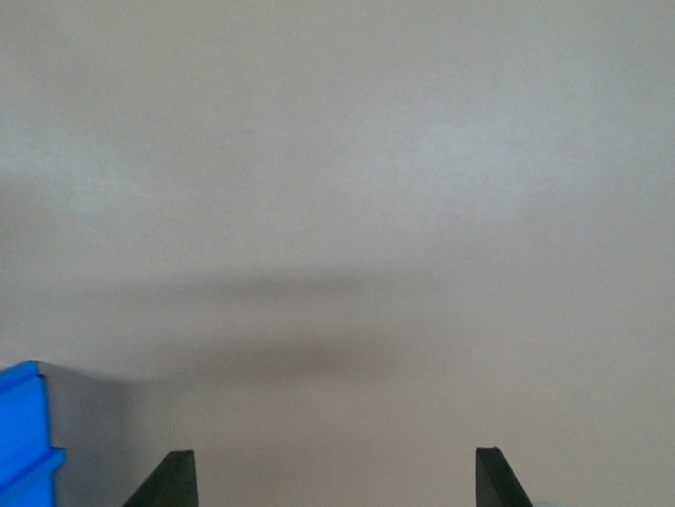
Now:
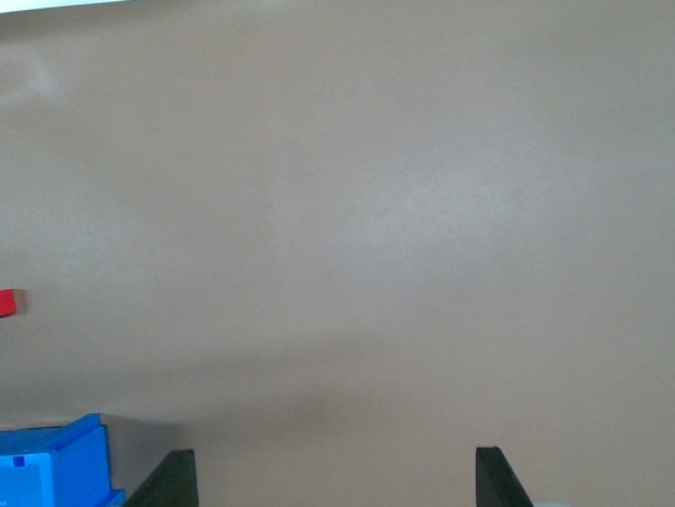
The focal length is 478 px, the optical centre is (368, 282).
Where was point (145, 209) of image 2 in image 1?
[97, 120]
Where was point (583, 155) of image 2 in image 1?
[657, 101]
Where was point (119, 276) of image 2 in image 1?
[64, 200]
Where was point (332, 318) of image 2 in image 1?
[317, 276]
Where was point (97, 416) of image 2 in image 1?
[35, 364]
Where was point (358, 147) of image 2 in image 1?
[368, 62]
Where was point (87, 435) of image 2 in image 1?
[20, 386]
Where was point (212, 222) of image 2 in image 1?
[178, 143]
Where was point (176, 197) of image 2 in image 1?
[135, 108]
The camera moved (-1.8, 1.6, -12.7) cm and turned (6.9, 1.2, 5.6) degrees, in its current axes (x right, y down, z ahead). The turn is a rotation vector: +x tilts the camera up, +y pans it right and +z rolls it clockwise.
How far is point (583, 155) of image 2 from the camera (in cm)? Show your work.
Match in image 1: (657, 101)
Lens distortion: small
Corrected for the turn = (657, 101) rotated by (-6.9, -1.2, -5.6) degrees = (617, 141)
Parallax in x = 617 − 583 = 34 px
Pixels from centre = 617 − 368 = 249 px
Depth = (focal length × move right − pixels from centre × move ahead) / parallax = (478 × (-1.8) − 249 × (-12.7)) / 34 = (-860.4 − (-3162.3)) / 34 = 2301.9 / 34 = 67.7 cm
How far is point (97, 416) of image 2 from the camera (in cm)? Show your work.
Match in image 1: (35, 364)
Lens distortion: small
Corrected for the turn = (35, 364) rotated by (-6.9, -1.2, -5.6) degrees = (21, 461)
Parallax in x = 21 − 97 = -76 px
Pixels from centre = 21 − 368 = -347 px
Depth = (focal length × move right − pixels from centre × move ahead) / parallax = (478 × (-1.8) − (-347) × (-12.7)) / (-76) = (-860.4 − 4406.9) / (-76) = -5267.3 / (-76) = 69.3 cm
